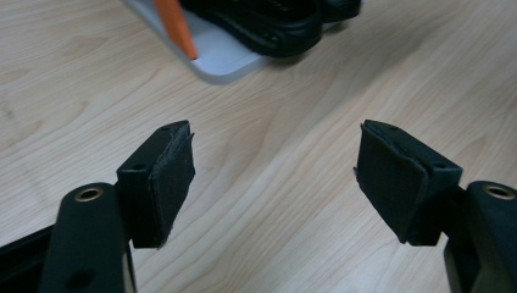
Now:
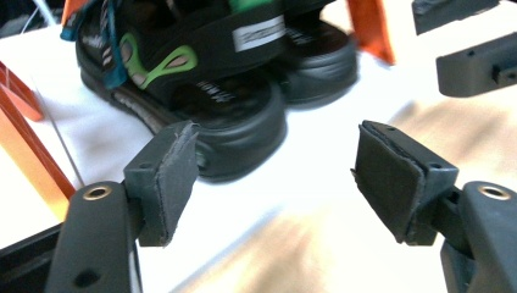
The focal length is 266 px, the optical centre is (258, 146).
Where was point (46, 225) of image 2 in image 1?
[154, 53]
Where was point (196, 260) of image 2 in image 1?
[244, 66]
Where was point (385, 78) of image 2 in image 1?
out of view
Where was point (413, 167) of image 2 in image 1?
on the gripper
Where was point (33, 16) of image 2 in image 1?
out of view
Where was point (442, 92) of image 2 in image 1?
out of view
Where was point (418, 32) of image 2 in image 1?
out of view
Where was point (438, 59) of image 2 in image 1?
out of view
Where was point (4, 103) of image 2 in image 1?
out of view
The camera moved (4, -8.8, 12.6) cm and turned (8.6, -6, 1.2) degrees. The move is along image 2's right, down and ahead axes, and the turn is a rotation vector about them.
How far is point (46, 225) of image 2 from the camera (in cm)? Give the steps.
Match in image 1: (154, 53)
Lens distortion: small
Without the rotation = (154, 53) rotated by (-8.6, 6, -1.2) degrees = (187, 100)
Disparity in x = 187 − 46 = 141 px
Pixels from centre = 187 − 258 = -71 px
Depth = (focal length × move right − pixels from centre × move ahead) ÷ disparity = (266 × 4 − (-71) × 12.6) ÷ 141 = (1064 − (-894.6)) ÷ 141 = 1958.6 ÷ 141 = 13.9 cm
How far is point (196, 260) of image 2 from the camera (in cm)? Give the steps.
Match in image 1: (244, 66)
Lens distortion: small
Without the rotation = (244, 66) rotated by (-8.6, 6, -1.2) degrees = (271, 108)
Disparity in y = 108 − 260 = -152 px
Pixels from centre = 108 − 146 = -38 px
Depth = (focal length × move down − pixels from centre × move ahead) ÷ disparity = (266 × (-8.8) − (-38) × 12.6) ÷ (-152) = (-2340.8 − (-478.8)) ÷ (-152) = -1862 ÷ (-152) = 12.2 cm
